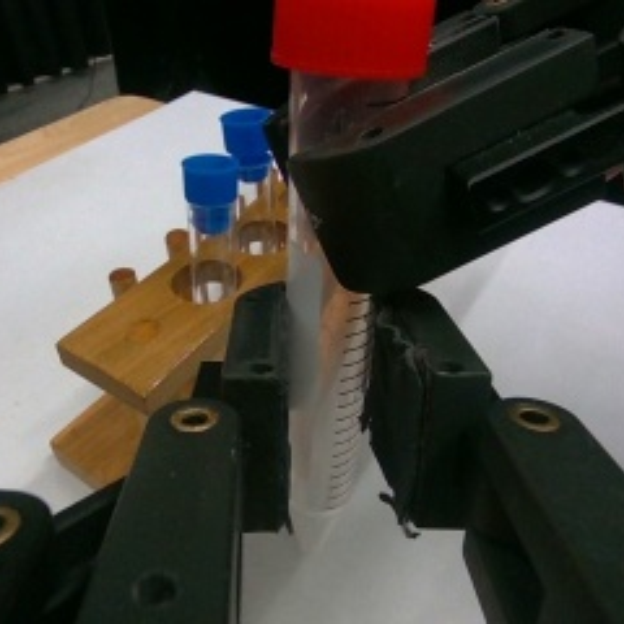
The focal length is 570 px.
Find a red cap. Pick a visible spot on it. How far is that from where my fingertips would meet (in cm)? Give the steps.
Where the fingertips would meet: at (326, 350), depth ≈ 11.4 cm
Red cap: at (341, 37), depth ≈ 6.7 cm
Forward = object depth − fingertip depth = 6.7 − 11.4 = -4.7 cm
Right of the fingertips ≈ -0.2 cm
Down from the fingertips ≈ -4.0 cm
Total distance = √(forward² + right² + down²) = √((-4.7)² + (-0.2)² + (-4.0)²) = 6.2 cm
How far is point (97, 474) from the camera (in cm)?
20.7
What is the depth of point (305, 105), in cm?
7.1
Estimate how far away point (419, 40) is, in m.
0.07
